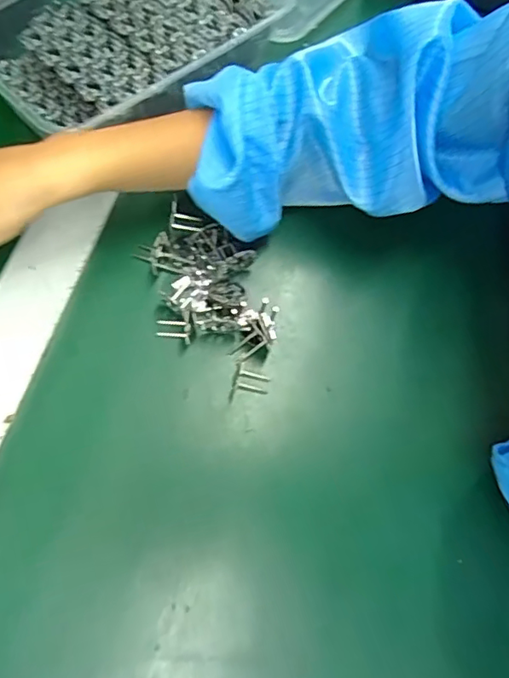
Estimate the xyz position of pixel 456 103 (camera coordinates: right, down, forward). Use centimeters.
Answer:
(10.5, -12.5, 28.9)

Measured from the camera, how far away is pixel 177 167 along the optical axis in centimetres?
32.5

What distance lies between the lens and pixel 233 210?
329 millimetres

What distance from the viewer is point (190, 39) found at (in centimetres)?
36.2

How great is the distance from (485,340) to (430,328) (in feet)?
0.109

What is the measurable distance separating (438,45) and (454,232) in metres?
0.129

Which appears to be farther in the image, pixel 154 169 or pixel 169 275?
pixel 169 275

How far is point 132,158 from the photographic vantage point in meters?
0.310

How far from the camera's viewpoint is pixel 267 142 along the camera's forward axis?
12.75 inches

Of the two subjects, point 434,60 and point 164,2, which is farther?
point 164,2

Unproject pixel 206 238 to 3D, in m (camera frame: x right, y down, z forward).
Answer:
(-0.034, -0.070, 0.368)

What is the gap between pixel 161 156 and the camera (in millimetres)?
317

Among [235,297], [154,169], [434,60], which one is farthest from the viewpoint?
[235,297]

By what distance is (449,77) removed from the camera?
0.940ft

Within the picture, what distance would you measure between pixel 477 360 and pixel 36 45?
36.8cm

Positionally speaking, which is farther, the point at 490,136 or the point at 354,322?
the point at 354,322

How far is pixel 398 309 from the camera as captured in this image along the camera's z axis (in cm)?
38.0

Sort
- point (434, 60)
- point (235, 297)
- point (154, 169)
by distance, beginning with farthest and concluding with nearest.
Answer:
point (235, 297), point (154, 169), point (434, 60)

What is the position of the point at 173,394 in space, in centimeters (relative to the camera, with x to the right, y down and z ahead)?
(-5.5, 3.5, 36.4)

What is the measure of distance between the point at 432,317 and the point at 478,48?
6.51 inches

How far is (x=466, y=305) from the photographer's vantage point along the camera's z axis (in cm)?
37.3

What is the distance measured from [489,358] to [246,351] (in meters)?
0.155

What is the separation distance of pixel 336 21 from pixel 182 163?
9.93 inches
